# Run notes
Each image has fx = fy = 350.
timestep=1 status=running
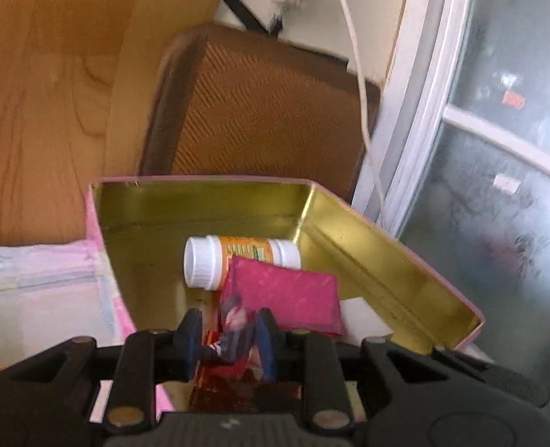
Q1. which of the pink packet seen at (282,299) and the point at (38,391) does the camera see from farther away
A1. I'd go with the pink packet seen at (282,299).

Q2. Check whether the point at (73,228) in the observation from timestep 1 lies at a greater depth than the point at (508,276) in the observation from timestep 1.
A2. No.

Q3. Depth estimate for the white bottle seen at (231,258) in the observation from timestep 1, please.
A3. Maybe 293 mm.

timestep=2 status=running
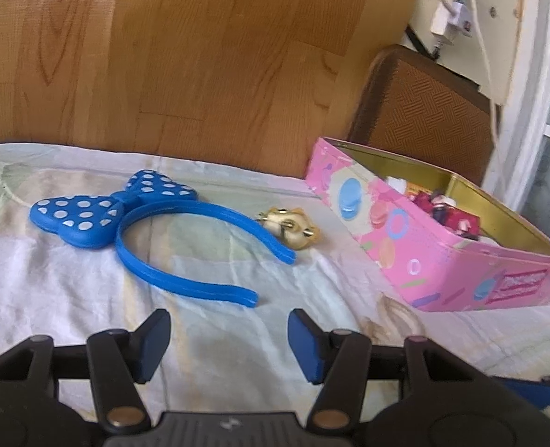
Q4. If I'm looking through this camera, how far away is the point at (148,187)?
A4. Roughly 309 mm.

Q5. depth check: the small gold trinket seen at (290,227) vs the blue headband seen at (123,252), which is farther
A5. It's the small gold trinket.

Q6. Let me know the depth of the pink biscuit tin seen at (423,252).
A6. I'd say 270 mm.

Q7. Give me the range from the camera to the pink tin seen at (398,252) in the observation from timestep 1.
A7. 387 mm.

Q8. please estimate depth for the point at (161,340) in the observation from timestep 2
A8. The camera is 115 mm from the point at (161,340) in the observation from timestep 2.

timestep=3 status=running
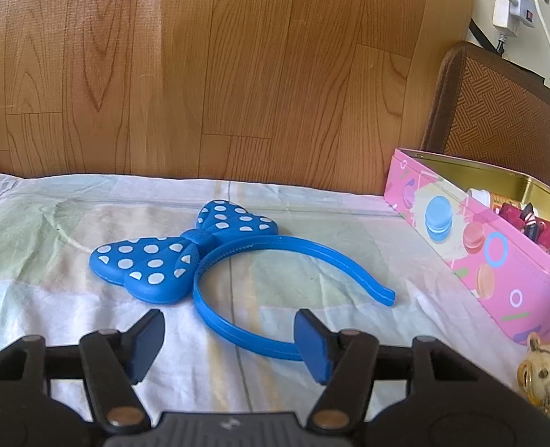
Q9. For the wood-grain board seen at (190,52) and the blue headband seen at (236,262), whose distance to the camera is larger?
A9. Looks like the wood-grain board.

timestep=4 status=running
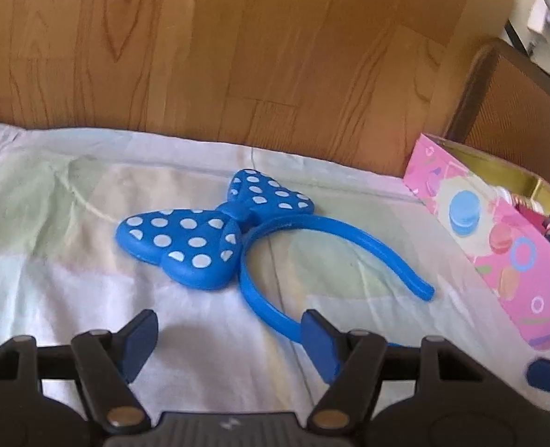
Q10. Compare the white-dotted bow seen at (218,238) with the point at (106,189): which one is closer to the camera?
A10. Going with the white-dotted bow seen at (218,238).

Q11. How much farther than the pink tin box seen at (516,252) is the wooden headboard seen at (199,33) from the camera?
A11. Roughly 77 mm farther from the camera.

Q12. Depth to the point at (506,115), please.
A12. I'd say 428 mm.

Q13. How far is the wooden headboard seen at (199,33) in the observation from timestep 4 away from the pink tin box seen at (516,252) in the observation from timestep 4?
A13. Just about 370 mm.

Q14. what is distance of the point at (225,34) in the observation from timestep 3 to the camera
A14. About 354 mm.

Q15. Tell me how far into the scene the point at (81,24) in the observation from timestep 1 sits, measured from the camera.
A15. About 241 mm.

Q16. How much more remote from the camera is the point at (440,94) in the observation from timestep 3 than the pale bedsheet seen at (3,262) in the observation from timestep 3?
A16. The point at (440,94) in the observation from timestep 3 is farther by 226 mm.

